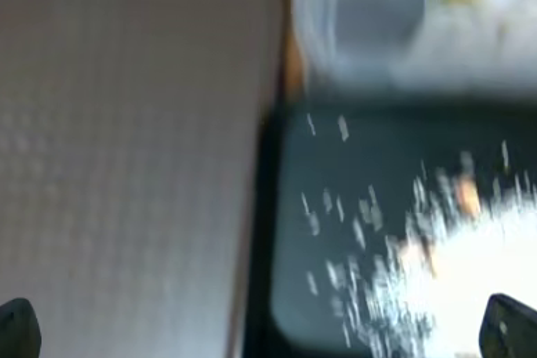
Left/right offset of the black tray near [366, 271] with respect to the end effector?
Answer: right 7 centimetres
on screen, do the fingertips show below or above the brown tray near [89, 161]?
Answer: below
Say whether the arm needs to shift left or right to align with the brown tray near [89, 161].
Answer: left
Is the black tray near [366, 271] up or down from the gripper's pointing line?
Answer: down
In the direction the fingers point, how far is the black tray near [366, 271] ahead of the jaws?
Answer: around 17 centimetres
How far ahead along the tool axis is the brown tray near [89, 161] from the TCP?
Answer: around 25 centimetres
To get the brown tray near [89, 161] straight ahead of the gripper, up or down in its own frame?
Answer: down
